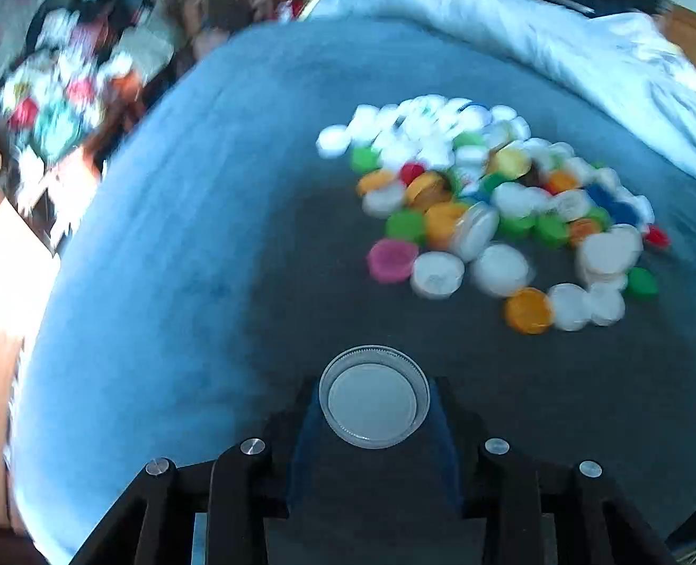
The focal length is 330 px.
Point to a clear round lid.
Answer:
[374, 397]

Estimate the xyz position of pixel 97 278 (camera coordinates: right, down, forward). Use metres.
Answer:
(-0.222, -0.008, 0.224)

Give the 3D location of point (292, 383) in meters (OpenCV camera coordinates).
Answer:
(-0.030, 0.053, 0.163)

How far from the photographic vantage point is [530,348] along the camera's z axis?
0.534ft

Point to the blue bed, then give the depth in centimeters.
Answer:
[170, 243], 23.8 centimeters

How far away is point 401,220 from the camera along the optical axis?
0.212 m

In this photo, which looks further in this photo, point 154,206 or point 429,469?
point 154,206

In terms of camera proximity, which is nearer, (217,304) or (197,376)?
(197,376)

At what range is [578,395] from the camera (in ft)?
0.467

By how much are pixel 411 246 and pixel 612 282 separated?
0.469 ft

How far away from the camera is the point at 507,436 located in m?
0.136

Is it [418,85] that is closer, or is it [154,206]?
[154,206]

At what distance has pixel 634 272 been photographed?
17.7 cm

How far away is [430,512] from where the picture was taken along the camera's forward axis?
0.119 meters

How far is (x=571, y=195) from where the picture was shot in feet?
0.705

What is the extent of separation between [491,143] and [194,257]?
0.883 ft

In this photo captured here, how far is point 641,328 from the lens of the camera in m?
0.159

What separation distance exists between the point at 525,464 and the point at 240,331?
0.539 feet
